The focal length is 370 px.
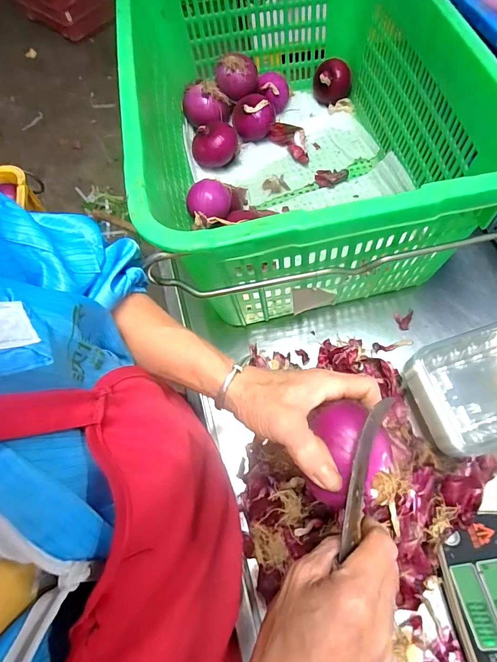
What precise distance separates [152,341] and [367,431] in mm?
189

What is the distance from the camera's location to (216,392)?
313 mm

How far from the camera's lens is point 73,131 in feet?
5.68

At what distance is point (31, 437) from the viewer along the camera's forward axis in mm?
203

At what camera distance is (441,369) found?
1.570 ft

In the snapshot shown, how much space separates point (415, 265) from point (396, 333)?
121mm

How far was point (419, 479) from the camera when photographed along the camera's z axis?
43.7cm

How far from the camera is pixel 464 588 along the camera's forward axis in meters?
0.43

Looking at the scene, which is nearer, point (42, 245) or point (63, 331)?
point (63, 331)

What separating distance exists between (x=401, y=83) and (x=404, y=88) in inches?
0.42

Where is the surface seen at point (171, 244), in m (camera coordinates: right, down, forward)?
(-0.065, -0.077, 0.319)

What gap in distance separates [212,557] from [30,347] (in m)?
0.23

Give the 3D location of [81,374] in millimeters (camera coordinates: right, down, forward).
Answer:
(-101, 24, 246)

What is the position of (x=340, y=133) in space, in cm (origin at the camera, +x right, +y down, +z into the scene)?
(18.5, -39.9, 68.4)

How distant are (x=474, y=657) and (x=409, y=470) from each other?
0.19 metres

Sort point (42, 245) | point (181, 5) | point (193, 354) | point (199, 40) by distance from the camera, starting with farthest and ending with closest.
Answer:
point (199, 40) → point (181, 5) → point (193, 354) → point (42, 245)

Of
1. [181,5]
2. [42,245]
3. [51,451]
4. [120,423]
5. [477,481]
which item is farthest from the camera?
[181,5]

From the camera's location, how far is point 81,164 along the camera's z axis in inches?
67.14

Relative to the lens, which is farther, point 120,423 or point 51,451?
point 120,423

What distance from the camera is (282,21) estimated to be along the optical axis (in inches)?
24.18

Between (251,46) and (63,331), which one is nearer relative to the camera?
(63,331)

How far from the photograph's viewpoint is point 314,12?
1.984 ft

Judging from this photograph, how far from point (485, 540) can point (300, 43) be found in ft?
2.78
